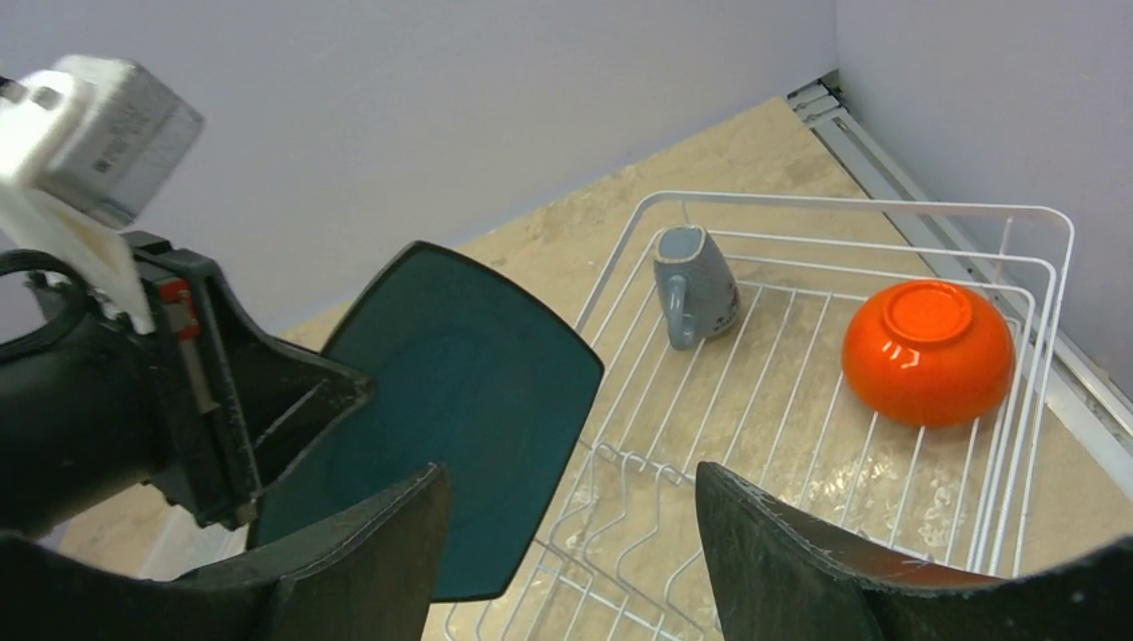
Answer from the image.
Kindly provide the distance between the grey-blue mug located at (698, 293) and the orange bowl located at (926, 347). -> approximately 17 cm
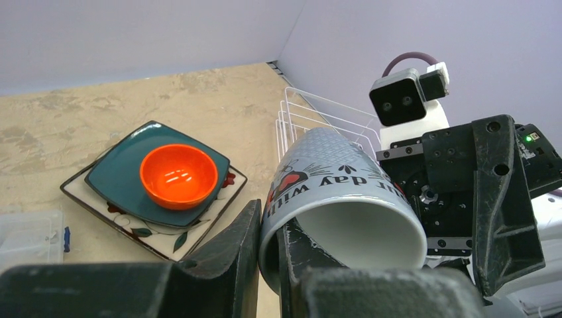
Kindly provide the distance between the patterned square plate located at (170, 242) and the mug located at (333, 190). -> approximately 38 cm
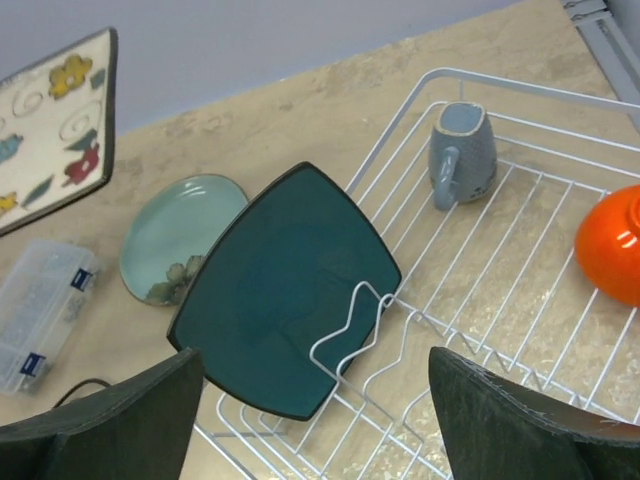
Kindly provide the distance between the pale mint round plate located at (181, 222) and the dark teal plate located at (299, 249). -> approximately 31 cm
